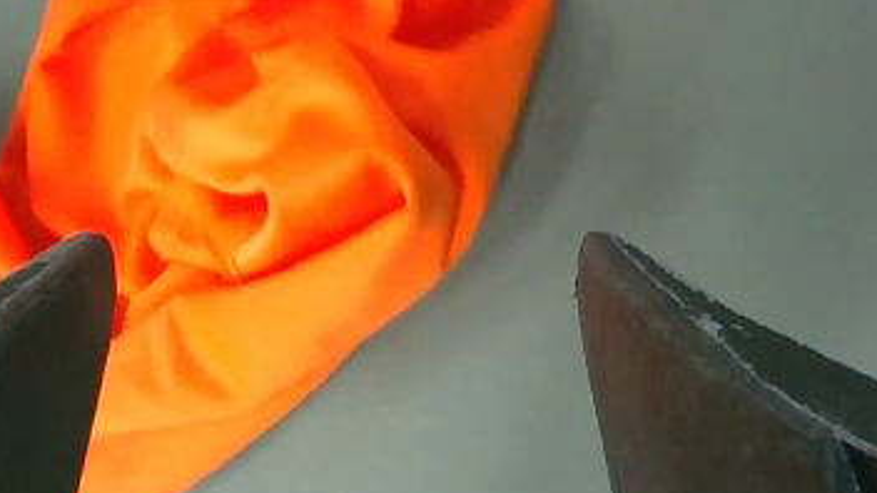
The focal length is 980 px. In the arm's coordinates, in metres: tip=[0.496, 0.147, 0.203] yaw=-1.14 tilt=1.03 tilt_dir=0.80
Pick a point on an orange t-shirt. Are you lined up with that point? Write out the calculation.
Orange t-shirt: at (282, 73)
Where the gripper would land if it went straight down: (651, 212)
Gap right in the picture ≈ -0.098 m
Gap up in the picture ≈ 0.043 m
Picture right, in the arm's axes = (cos(yaw), sin(yaw)) = (cos(-1.14), sin(-1.14)) = (0.418, -0.909)
Picture up, in the arm's axes = (-sin(yaw), cos(yaw)) = (0.909, 0.418)
Move = gap right · picture right + gap up · picture up = -0.098 · (0.418, -0.909) + 0.043 · (0.909, 0.418) = (-0.002, 0.107) m
Target = tip + move = (0.496, 0.147) + (-0.002, 0.107) = (0.494, 0.254) m
Distance to move = √((-0.002)² + 0.107²) = 0.107 m
Lined up (within 0.02 m)? 0.107 ≥ 0.02, so no
